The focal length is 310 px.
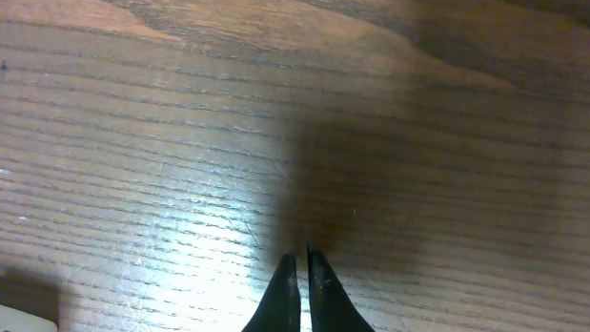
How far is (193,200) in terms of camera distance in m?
0.10

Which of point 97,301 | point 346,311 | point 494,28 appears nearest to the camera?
point 346,311

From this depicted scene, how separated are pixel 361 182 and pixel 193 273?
0.07 metres

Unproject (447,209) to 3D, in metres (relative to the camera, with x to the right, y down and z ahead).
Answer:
(0.048, 0.014, 0.098)

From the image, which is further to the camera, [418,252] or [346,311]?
[418,252]

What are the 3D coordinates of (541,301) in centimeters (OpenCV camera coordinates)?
(7.9, 4.4, 9.9)

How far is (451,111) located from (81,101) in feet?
0.39

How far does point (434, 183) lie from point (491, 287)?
0.129 feet

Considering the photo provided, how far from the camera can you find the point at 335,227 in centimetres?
10.1

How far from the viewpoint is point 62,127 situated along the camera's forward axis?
0.10 m

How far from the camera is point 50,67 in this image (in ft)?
0.34

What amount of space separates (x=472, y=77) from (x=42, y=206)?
5.89 inches

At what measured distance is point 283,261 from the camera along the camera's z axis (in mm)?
85

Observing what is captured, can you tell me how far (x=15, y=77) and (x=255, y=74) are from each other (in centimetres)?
8.3

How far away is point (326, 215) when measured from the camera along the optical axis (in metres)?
0.10

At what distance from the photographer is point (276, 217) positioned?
0.335ft

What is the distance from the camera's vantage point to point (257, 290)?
0.11 m

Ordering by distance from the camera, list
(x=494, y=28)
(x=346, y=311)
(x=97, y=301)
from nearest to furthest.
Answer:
(x=346, y=311) < (x=494, y=28) < (x=97, y=301)

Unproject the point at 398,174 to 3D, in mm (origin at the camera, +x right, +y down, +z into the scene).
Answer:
(33, 3, 98)

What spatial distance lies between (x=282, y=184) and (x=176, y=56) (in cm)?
5.3

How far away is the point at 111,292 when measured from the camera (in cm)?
11.0

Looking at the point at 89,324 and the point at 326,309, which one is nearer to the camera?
the point at 326,309

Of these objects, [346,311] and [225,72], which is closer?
[346,311]
